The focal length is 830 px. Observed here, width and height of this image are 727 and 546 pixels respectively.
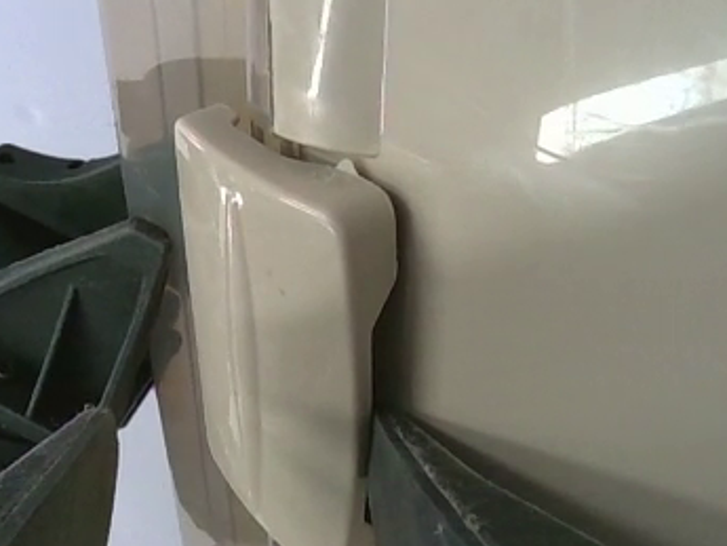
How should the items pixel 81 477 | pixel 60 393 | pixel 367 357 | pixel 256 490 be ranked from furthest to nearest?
pixel 60 393, pixel 256 490, pixel 367 357, pixel 81 477

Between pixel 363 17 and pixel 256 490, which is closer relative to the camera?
pixel 363 17

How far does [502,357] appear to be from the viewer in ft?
0.392

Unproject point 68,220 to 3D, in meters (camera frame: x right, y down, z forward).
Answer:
(-0.109, -0.020, 0.295)

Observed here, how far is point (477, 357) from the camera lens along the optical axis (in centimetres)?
12.4

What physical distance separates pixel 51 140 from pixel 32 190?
353 millimetres

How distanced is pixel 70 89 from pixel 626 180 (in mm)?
583

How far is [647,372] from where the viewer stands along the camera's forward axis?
10.1cm

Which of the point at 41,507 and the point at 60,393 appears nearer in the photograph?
the point at 41,507

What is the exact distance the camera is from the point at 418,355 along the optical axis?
0.135m

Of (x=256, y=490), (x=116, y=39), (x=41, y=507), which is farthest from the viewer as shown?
(x=116, y=39)

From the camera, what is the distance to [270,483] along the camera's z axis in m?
0.166

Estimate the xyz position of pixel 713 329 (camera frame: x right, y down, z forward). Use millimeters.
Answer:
(37, 6, 93)

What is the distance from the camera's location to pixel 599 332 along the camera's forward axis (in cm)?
10.5

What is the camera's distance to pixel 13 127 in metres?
0.611

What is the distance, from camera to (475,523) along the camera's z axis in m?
0.092

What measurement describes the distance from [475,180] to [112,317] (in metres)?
0.145

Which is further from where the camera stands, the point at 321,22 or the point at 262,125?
the point at 262,125

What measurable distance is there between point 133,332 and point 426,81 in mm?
138

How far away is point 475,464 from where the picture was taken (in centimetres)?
13.0

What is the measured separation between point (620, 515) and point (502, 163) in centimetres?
4.8

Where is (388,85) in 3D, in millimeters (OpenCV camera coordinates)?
(3, -28, 126)
